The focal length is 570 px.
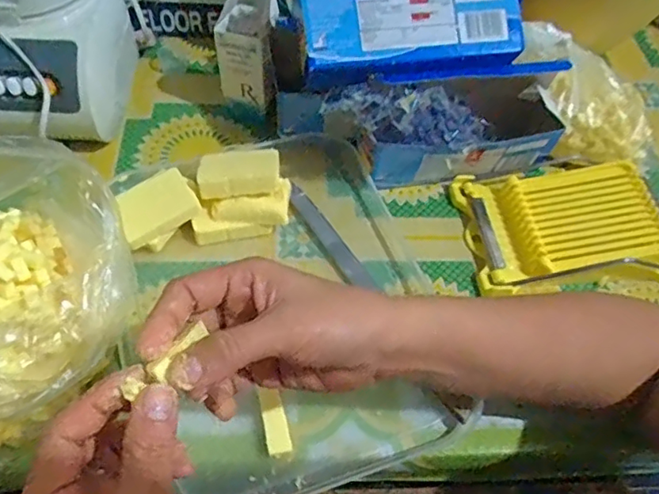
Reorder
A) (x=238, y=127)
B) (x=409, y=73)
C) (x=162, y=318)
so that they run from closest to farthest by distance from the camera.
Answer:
(x=162, y=318) < (x=409, y=73) < (x=238, y=127)

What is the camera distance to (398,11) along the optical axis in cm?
45.3

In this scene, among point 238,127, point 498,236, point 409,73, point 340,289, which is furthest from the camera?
point 238,127

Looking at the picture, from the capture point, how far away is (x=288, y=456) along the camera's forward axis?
0.383 metres

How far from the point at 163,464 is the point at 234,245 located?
0.269 metres

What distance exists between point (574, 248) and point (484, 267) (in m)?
0.079

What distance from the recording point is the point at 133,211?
45.3 centimetres

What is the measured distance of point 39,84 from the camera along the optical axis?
0.473 m

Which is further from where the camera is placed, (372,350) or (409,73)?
(409,73)

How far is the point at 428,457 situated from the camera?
40.4 cm

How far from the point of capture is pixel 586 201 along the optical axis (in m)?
0.514

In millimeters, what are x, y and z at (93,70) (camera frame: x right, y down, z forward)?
(-210, -157, 510)

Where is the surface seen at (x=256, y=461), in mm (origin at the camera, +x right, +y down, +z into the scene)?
(-49, 144, 383)

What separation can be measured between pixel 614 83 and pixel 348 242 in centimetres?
30.2

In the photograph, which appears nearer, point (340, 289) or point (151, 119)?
point (340, 289)

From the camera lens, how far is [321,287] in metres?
0.297

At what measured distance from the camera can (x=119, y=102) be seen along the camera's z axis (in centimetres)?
54.6

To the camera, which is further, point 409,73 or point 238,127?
point 238,127

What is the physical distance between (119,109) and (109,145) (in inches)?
1.38

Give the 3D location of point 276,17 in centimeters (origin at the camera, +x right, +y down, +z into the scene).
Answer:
(-4.9, -21.0, 52.4)

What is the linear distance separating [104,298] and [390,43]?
0.929ft

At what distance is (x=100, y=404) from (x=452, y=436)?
9.92 inches

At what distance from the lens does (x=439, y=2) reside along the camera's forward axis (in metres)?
0.456
